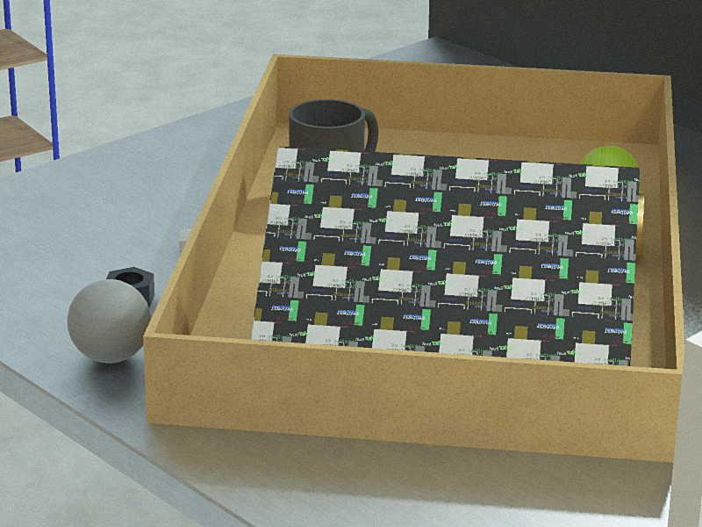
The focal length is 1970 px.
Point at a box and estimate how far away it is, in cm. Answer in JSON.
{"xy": [450, 256], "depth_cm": 152.7}
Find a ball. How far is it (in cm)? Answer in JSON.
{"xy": [108, 321], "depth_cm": 154.2}
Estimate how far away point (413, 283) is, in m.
1.52
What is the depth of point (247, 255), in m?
1.75
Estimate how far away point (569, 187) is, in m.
1.55
